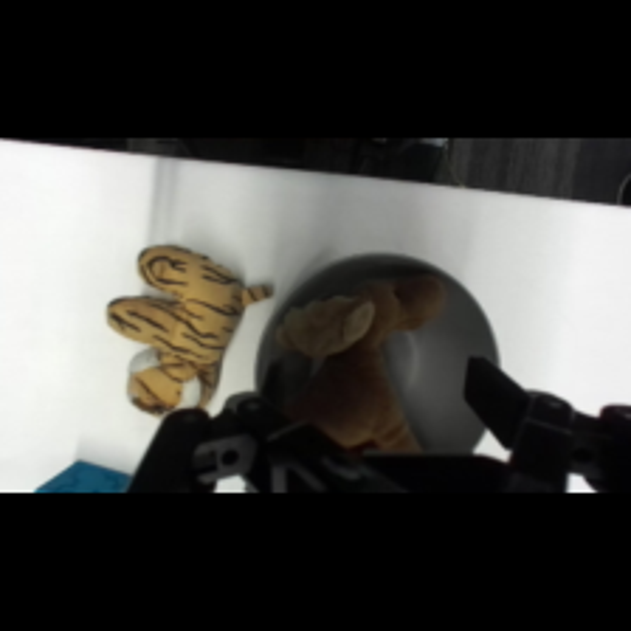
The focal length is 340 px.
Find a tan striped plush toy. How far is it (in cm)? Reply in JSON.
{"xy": [176, 322], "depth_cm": 24.1}
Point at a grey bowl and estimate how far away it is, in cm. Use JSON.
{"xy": [440, 350], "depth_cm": 29.4}
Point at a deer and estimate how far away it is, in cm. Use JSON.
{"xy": [339, 370], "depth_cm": 23.0}
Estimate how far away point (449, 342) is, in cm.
28.8
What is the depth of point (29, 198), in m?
0.29
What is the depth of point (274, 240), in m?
0.30
